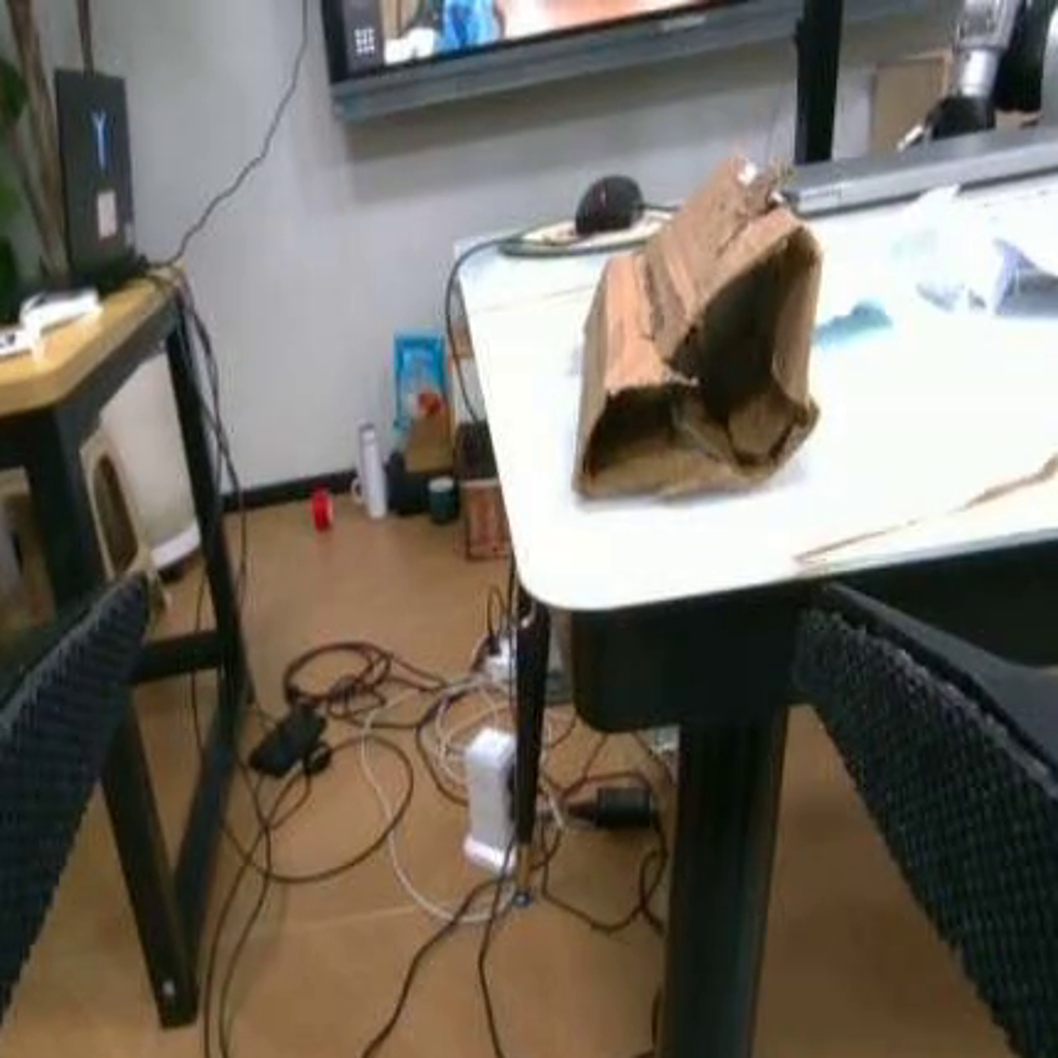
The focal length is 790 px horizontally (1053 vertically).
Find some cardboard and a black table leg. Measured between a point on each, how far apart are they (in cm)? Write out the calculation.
Cardboard: at (700, 404), depth ≈ 31.4 cm
Black table leg: at (727, 810), depth ≈ 35.2 cm
Offset in the image plane ≈ 13.1 cm
Depth offset = 35.2 - 31.4 = 3.8 cm
Distance = √(offset in the image plane² + depth offset²) = √(13.1² + 3.8²) = 13.6 cm
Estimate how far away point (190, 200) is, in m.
2.43
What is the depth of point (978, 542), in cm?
24.6
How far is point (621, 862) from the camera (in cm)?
127.1
